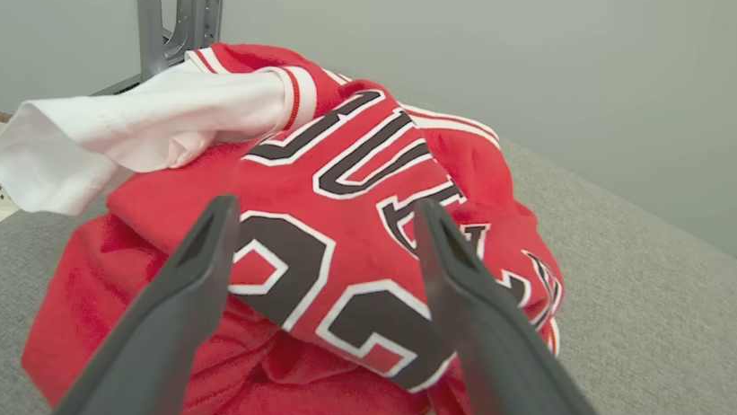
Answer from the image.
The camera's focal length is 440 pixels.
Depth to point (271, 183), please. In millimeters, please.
134 mm.
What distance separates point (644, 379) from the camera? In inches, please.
9 in.
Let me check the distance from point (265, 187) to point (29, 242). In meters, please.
0.14 m.
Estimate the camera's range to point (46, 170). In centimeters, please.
14 cm.
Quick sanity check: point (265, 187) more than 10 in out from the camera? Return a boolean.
False
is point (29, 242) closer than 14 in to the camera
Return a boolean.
True
